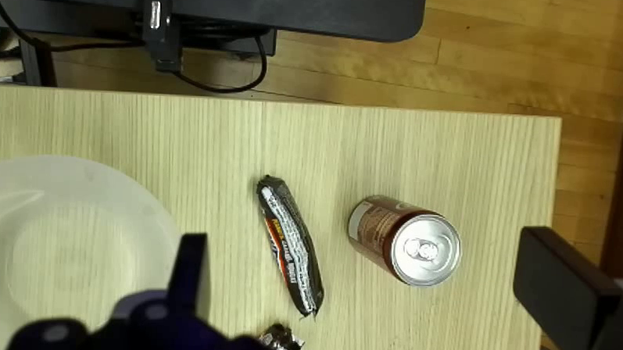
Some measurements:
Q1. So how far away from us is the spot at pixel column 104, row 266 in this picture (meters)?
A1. ~0.464 m

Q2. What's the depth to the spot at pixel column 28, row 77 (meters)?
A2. ~1.014 m

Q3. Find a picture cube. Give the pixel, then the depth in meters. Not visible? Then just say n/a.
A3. n/a

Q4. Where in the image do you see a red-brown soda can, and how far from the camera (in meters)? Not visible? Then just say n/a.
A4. column 424, row 248, 0.421 m

